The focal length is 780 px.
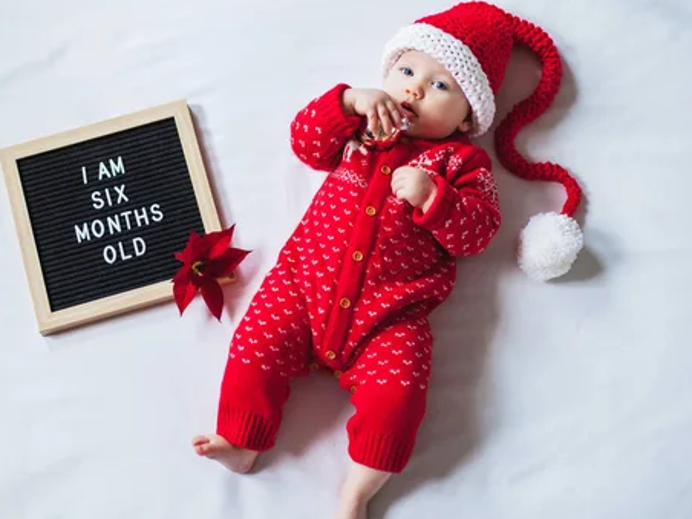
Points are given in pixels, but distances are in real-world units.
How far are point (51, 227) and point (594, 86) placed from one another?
0.92 meters

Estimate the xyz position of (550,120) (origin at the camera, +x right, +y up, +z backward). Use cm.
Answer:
(34, 23, -129)

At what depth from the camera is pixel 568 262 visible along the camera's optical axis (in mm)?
1160

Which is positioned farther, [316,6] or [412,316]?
[316,6]

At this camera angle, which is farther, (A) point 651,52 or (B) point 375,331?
(A) point 651,52

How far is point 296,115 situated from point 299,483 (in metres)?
0.57

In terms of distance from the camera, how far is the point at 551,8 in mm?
1358

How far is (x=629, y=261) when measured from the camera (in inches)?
47.6

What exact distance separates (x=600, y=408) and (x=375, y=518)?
0.36 m

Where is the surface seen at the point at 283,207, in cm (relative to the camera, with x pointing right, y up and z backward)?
(-10, 8, -123)

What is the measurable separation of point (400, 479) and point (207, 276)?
41cm

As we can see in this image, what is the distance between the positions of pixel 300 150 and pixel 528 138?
1.26ft

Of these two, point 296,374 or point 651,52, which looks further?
point 651,52

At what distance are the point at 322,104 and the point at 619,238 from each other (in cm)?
51

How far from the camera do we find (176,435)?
111 centimetres

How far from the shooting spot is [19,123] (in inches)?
49.9

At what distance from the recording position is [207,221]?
3.96ft

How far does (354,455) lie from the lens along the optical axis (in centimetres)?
103

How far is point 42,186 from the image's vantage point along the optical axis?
4.01ft

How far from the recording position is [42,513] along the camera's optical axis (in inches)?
42.0

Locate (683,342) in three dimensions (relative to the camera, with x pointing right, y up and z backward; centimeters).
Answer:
(50, -12, -116)
